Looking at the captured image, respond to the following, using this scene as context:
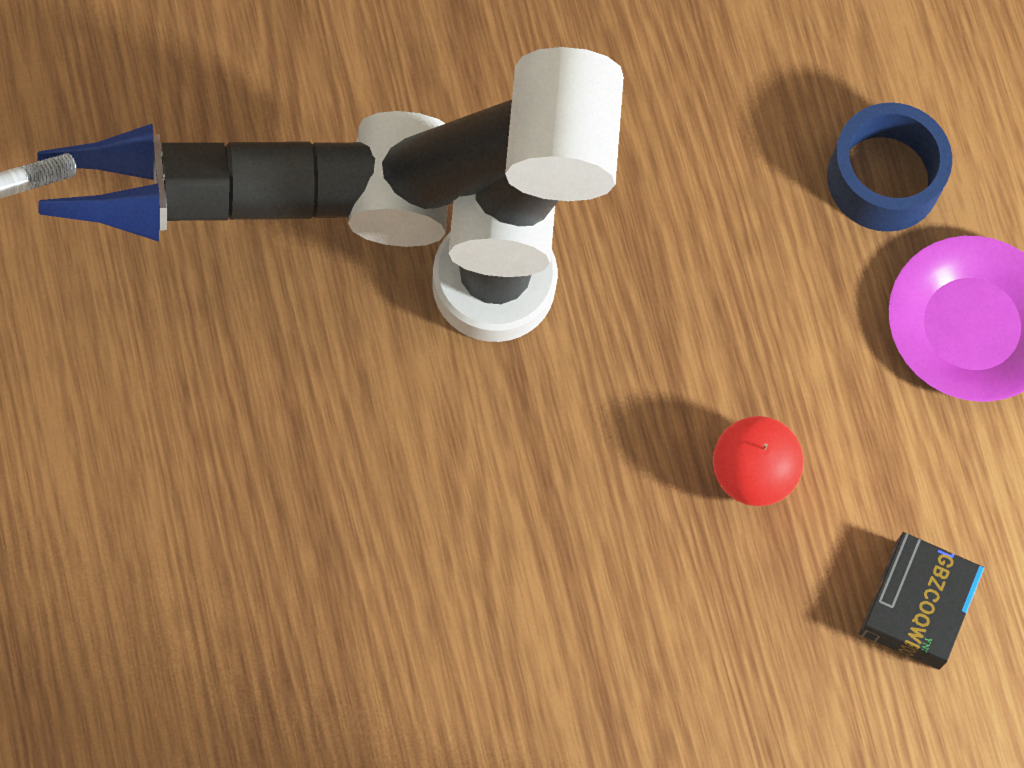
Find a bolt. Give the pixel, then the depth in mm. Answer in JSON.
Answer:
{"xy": [37, 174], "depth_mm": 2019}

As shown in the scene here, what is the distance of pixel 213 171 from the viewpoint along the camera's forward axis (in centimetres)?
202.0

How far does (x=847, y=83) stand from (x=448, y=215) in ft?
1.19

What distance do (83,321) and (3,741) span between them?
0.35 meters

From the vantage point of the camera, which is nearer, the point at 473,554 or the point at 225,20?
the point at 473,554

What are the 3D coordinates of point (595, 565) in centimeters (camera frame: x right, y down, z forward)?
(6.7, 14.5, 207.7)

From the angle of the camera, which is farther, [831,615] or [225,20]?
[225,20]

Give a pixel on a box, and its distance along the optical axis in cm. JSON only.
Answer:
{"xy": [921, 600], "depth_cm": 205.0}

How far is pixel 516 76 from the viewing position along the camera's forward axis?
184.3 cm

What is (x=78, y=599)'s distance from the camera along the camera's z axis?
2.05 metres

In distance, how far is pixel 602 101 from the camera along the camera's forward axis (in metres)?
1.81

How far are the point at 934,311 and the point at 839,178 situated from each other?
0.14 m

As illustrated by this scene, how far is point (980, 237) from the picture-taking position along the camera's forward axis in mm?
2166

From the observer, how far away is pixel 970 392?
6.969ft

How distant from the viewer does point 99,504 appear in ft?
6.80

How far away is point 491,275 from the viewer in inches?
79.24

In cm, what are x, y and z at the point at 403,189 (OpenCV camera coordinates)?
(-8.4, -15.0, 201.2)
